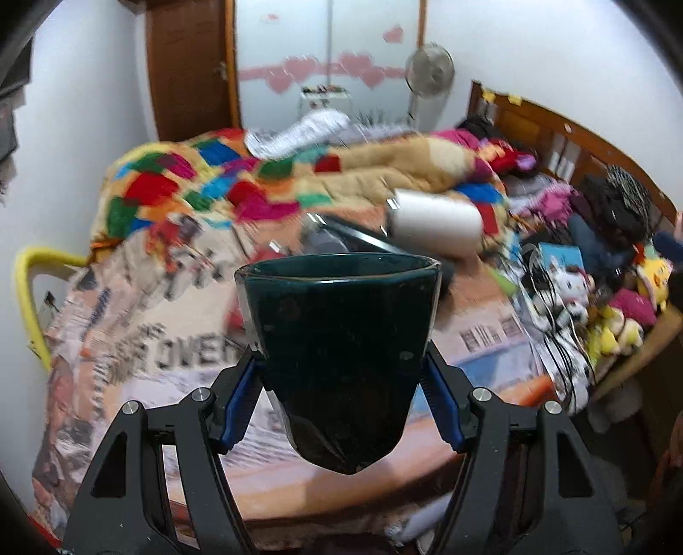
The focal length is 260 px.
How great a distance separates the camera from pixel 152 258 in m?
0.46

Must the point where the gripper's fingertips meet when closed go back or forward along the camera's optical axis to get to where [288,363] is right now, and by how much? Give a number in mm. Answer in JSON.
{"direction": "back", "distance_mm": 48}

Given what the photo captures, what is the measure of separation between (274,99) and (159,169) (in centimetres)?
148.5

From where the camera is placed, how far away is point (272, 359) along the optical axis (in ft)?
0.28

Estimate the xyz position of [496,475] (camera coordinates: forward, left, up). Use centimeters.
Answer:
(4.0, -3.6, -4.7)

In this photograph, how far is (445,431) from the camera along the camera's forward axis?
0.07 metres

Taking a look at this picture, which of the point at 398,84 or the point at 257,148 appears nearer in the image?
the point at 257,148

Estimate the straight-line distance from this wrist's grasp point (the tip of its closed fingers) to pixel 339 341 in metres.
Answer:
0.06

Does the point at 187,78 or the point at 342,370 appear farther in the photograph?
the point at 187,78

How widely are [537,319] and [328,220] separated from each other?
0.56 meters

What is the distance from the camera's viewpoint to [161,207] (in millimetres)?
529

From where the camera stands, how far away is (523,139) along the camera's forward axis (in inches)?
39.40

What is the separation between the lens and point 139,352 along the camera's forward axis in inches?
10.16

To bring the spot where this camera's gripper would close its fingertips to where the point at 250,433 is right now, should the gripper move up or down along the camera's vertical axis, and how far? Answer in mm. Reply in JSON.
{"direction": "down", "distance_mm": 120}

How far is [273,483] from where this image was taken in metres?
0.18

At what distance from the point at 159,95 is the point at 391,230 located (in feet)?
9.33

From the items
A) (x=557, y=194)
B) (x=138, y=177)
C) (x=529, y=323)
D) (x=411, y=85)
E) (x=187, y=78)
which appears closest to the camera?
(x=529, y=323)

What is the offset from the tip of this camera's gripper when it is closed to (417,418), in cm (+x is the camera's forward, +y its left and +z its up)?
(9.9, -7.6, -10.9)

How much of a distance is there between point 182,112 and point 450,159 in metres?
2.60

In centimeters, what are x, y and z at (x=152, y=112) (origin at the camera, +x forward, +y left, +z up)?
(172.0, 189.7, 162.7)

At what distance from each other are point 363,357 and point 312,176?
28.54 inches

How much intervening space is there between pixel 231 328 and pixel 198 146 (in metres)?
0.91

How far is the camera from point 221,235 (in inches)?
20.22

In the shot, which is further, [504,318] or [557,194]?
[557,194]

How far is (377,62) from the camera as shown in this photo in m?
1.60

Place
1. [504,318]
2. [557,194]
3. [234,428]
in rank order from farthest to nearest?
1. [557,194]
2. [504,318]
3. [234,428]

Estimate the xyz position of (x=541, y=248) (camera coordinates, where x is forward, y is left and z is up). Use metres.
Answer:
(0.655, -0.630, 0.085)
